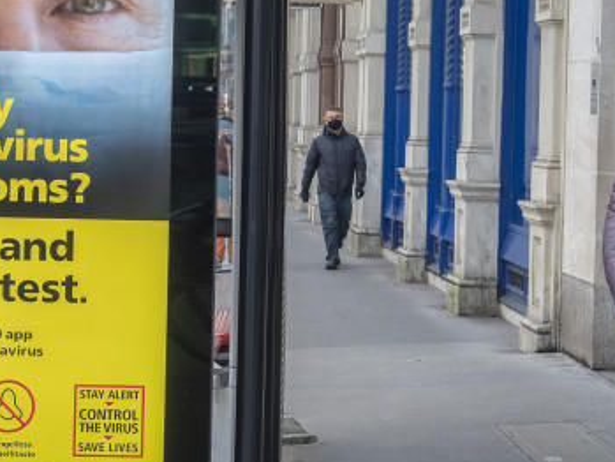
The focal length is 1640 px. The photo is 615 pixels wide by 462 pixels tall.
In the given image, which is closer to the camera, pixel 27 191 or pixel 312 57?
pixel 27 191

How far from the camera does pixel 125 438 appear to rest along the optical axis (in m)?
5.45

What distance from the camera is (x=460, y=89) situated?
1602 cm

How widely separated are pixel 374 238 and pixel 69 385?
1566cm

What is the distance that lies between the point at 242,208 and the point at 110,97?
2.01 feet

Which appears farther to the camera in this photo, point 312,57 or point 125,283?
point 312,57

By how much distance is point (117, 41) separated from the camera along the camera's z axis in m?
5.30

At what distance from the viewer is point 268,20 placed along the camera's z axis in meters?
5.61

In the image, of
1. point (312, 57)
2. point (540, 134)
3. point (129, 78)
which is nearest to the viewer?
point (129, 78)

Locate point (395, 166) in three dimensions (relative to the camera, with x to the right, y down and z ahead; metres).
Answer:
(1.09, -0.80, 20.38)

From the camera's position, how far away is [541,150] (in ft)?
40.8

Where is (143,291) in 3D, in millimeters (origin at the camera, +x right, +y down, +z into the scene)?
(-540, 199, 5415)

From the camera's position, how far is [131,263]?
5.40m

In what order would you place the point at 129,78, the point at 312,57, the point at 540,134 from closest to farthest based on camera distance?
the point at 129,78 → the point at 540,134 → the point at 312,57

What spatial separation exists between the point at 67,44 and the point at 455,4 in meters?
11.7

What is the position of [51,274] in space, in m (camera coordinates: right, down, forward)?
(-0.84, 0.14, 5.38)

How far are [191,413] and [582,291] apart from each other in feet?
21.0

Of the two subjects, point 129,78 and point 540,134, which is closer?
point 129,78

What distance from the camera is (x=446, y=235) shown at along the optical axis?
54.2 feet

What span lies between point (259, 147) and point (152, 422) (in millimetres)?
983

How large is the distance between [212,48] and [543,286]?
285 inches

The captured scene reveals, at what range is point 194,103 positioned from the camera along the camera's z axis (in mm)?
5360

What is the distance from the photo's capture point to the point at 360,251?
21.0 meters
